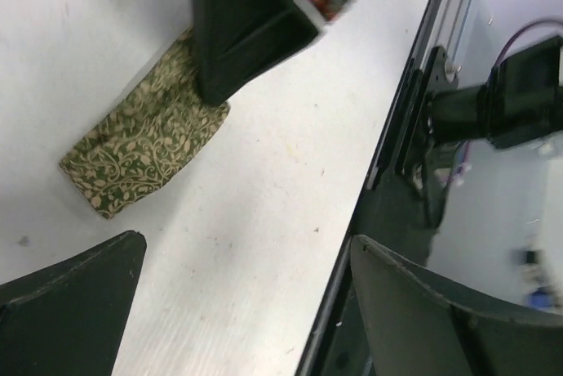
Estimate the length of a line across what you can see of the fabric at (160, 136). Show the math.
Physical size ~ 5.0 cm
Edges: (123, 100), (187, 162)
Size in the image = sqrt((187 - 123)**2 + (162 - 100)**2) = 89 px
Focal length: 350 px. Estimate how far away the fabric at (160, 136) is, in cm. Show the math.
Depth = focal length * physical size / size in the image = 350 * 5.0 / 89 = 19.7 cm
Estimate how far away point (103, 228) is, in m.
0.193
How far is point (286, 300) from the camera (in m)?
0.282
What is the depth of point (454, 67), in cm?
47.6
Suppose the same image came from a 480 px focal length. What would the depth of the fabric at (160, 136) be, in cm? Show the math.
Depth = focal length * physical size / size in the image = 480 * 5.0 / 89 = 27.0 cm
